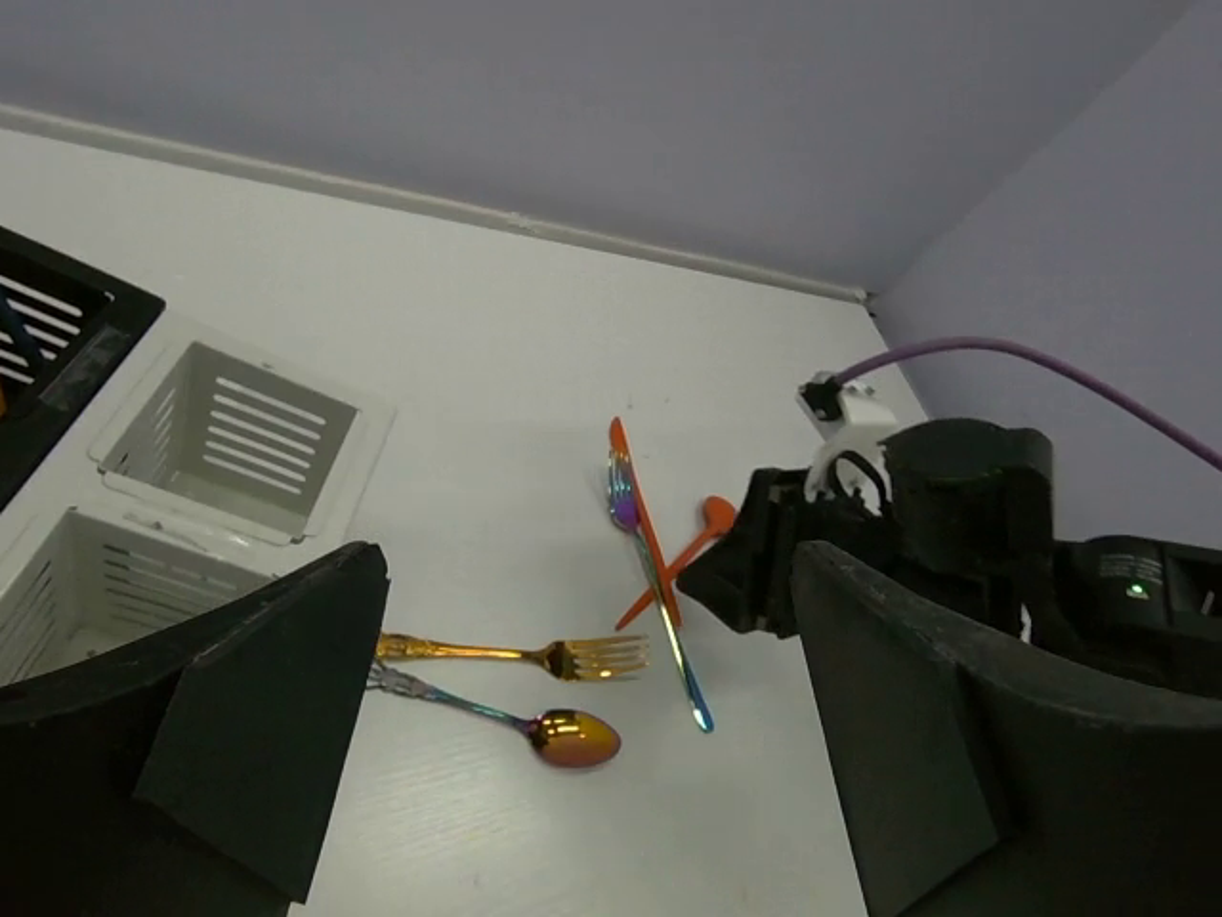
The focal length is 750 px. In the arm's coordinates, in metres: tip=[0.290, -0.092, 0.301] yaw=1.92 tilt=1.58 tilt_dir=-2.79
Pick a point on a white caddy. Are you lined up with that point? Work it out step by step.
White caddy: at (230, 440)
Spot straight below the gripper: (310, 855)
Error right in the picture ≈ -0.093 m
Error up in the picture ≈ 0.163 m
Picture right, in the arm's axes = (cos(yaw), sin(yaw)) = (cos(1.92), sin(1.92)) = (-0.342, 0.940)
Picture up, in the arm's axes = (-sin(yaw), cos(yaw)) = (-0.940, -0.342)
Move = error right × picture right + error up × picture up = -0.093 × (-0.342, 0.940) + 0.163 × (-0.940, -0.342) = (-0.121, -0.143) m
Target = tip + move = (0.290, -0.092) + (-0.121, -0.143) = (0.169, -0.235) m
Length of the move = √((-0.121)² + (-0.143)²) = 0.187 m
Lined up (within 0.02 m)? 0.187 ≥ 0.02, so no
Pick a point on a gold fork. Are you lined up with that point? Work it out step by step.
Gold fork: at (516, 656)
Spot straight below the gripper: (310, 855)
Error right in the picture ≈ 0.092 m
Error up in the picture ≈ 0.121 m
Picture right, in the arm's axes = (cos(yaw), sin(yaw)) = (cos(1.92), sin(1.92)) = (-0.342, 0.940)
Picture up, in the arm's axes = (-sin(yaw), cos(yaw)) = (-0.940, -0.342)
Move = error right × picture right + error up × picture up = 0.092 × (-0.342, 0.940) + 0.121 × (-0.940, -0.342) = (-0.145, 0.045) m
Target = tip + move = (0.290, -0.092) + (-0.145, 0.045) = (0.145, -0.047) m
Length of the move = √((-0.145)² + 0.045²) = 0.152 m
Lined up (within 0.02 m)? 0.152 ≥ 0.02, so no
